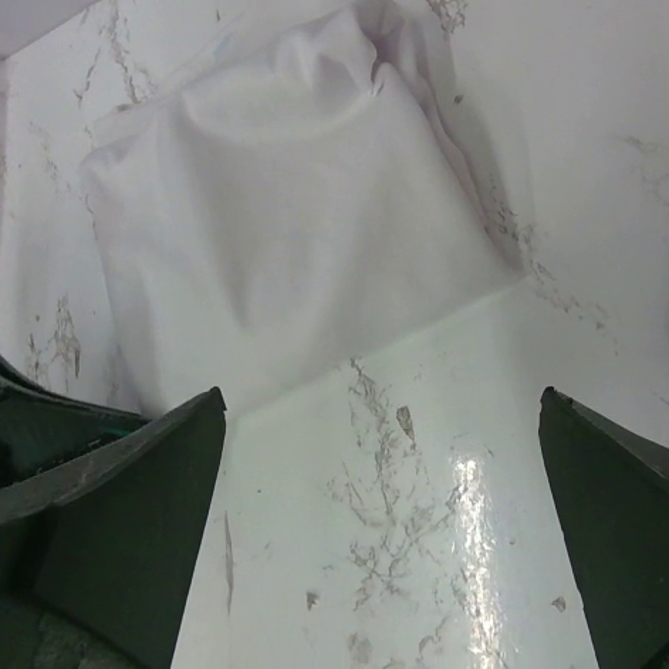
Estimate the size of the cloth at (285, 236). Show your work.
True size ≈ 15.8 cm
Opposite edges: (215, 65), (337, 362)
Size in the image = √((337 − 215)² + (362 − 65)²) = 321 px
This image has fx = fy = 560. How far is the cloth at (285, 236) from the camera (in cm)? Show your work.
Depth = focal length × true size / size in the image = 560 × 15.8 / 321 = 27.6 cm
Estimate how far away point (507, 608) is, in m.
0.22
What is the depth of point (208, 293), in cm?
26.4
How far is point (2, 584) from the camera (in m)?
0.06
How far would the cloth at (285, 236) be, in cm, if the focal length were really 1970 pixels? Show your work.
Depth = focal length × true size / size in the image = 1970 × 15.8 / 321 = 97.0 cm
